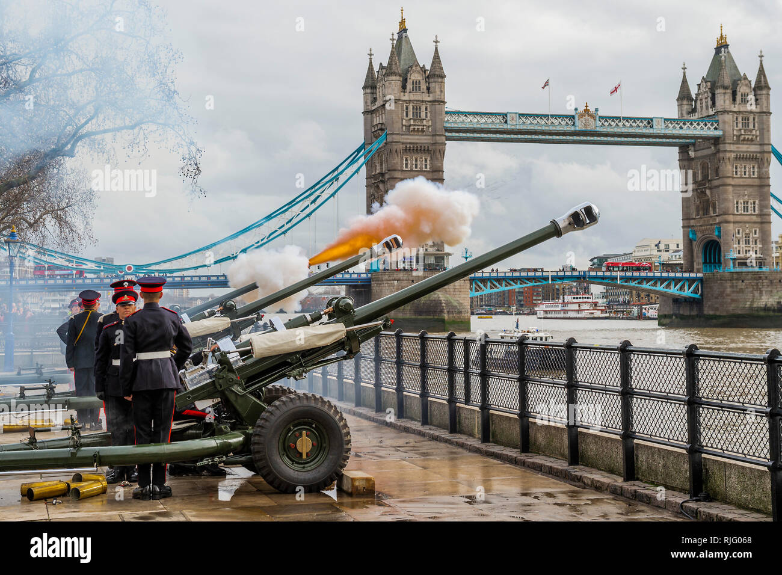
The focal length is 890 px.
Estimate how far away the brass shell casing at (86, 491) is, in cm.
677.0
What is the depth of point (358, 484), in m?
6.977
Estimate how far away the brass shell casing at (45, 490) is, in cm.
668.4
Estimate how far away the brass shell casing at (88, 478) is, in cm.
702.0
